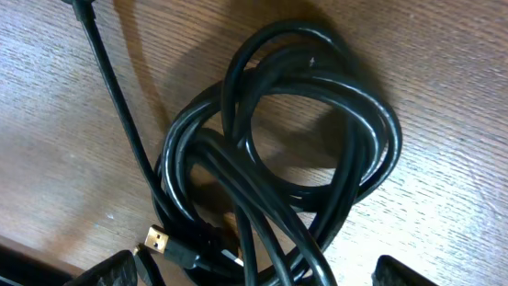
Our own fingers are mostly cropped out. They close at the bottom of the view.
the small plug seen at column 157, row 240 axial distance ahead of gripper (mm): 60
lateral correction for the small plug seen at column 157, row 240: left
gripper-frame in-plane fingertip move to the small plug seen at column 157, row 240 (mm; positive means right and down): -56, 36
